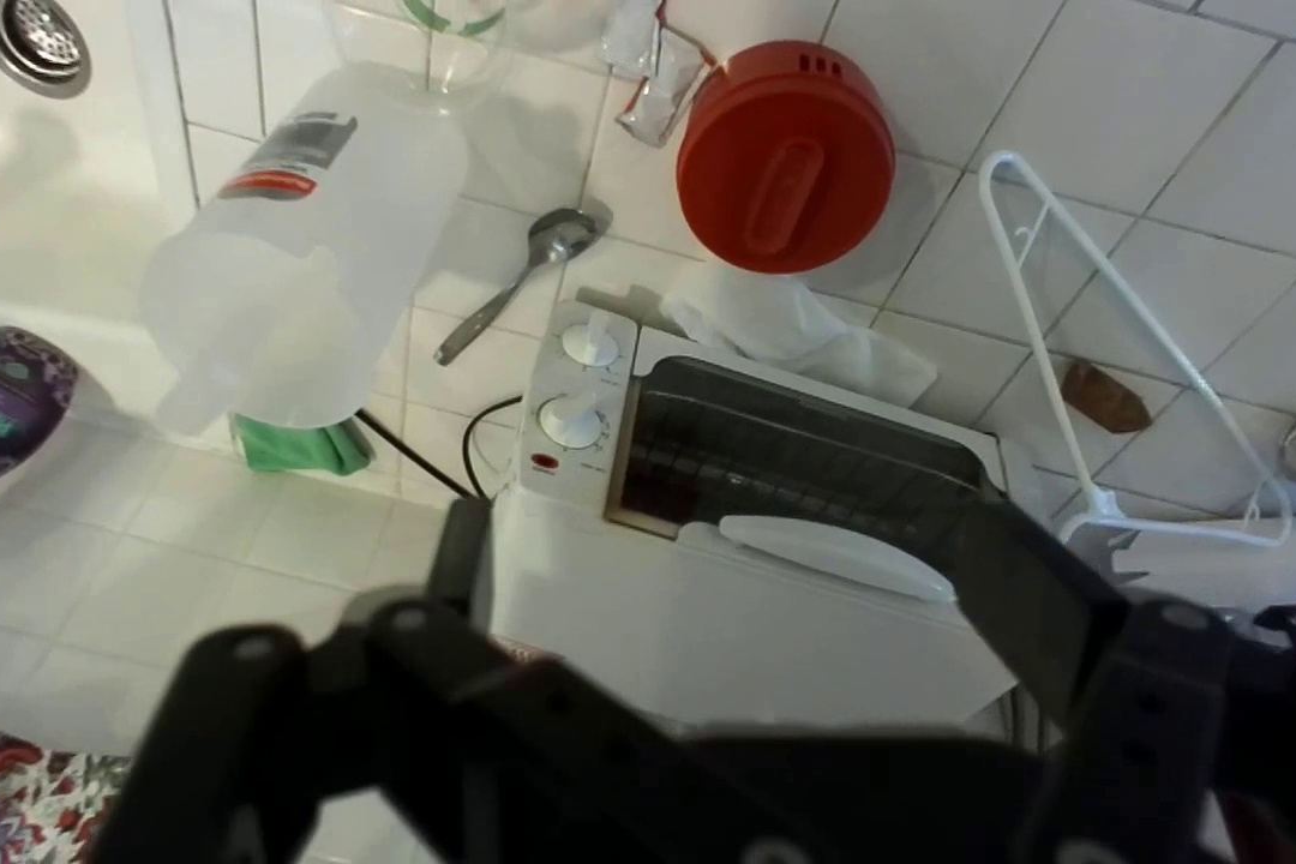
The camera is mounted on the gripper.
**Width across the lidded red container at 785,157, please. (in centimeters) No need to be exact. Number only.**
12

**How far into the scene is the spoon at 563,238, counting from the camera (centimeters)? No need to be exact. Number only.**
60

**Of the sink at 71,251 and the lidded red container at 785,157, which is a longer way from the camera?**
sink

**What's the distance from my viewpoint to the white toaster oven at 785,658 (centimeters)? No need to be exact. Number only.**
59

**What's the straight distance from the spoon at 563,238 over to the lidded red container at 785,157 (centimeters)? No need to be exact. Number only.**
17

